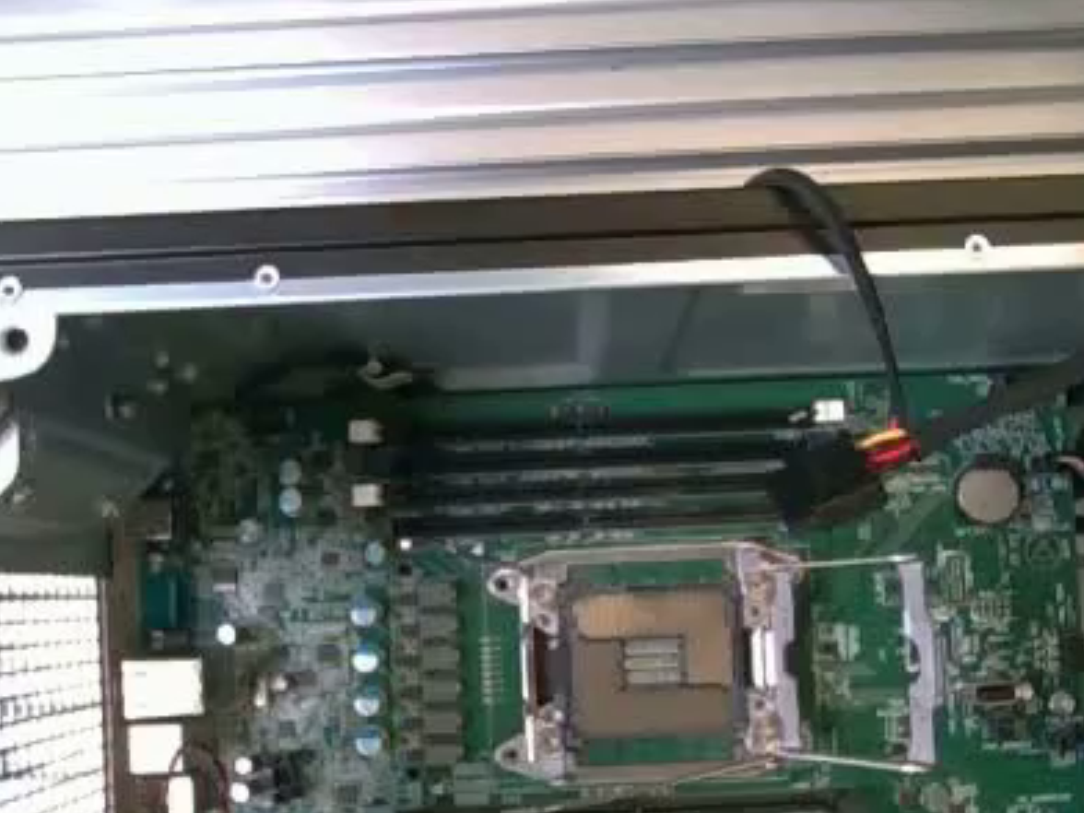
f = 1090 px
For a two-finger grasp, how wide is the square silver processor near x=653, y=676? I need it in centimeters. 8.7
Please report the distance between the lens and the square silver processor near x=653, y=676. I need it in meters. 0.360
